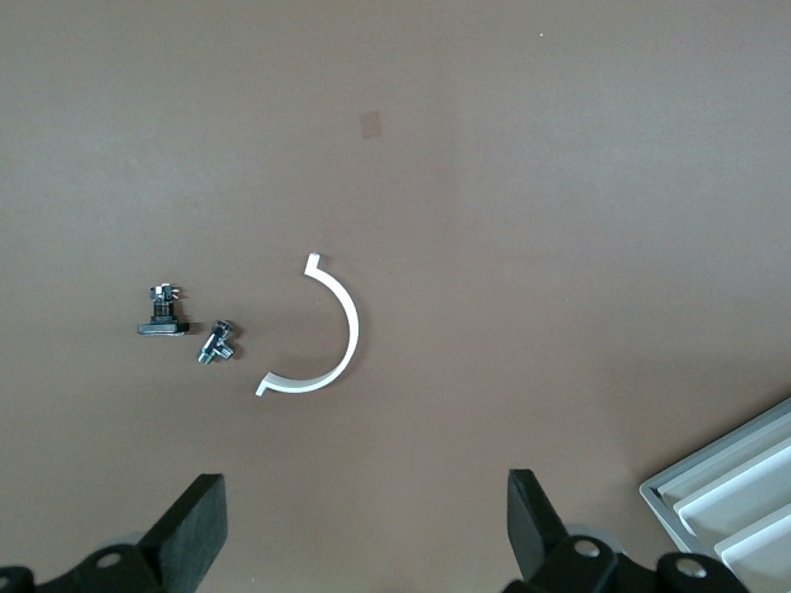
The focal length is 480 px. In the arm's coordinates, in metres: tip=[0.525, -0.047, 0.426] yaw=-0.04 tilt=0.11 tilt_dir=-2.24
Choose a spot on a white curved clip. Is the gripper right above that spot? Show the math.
White curved clip: at (354, 331)
Spot straight below the gripper: (414, 290)
Offset right in the picture ≈ -0.074 m
Offset up in the picture ≈ -0.050 m
Picture right, in the arm's axes = (cos(yaw), sin(yaw)) = (cos(-0.04), sin(-0.04)) = (0.999, -0.040)
Picture up, in the arm's axes = (-sin(yaw), cos(yaw)) = (0.040, 0.999)
Move = offset right × picture right + offset up × picture up = -0.074 × (0.999, -0.040) + (-0.050) × (0.040, 0.999) = (-0.076, -0.047) m
New position = tip + move = (0.525, -0.047) + (-0.076, -0.047) = (0.449, -0.094) m
Distance to move = √((-0.076)² + (-0.047)²) = 0.089 m
Lined up (within 0.02 m)? 0.089 ≥ 0.02, so no
